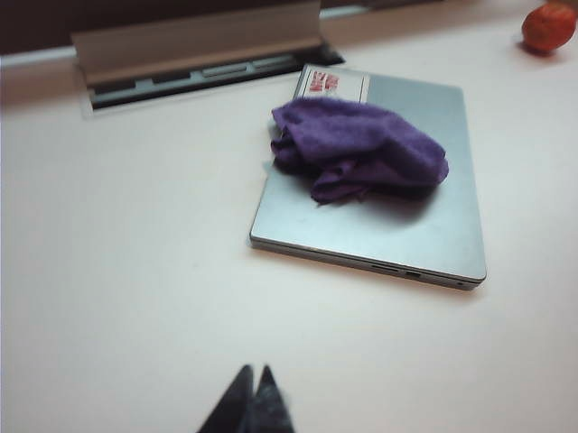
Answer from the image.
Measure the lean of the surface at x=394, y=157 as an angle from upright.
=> approx. 1 degree
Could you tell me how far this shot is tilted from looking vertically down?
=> approx. 40 degrees
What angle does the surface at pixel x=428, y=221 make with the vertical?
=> approx. 90 degrees
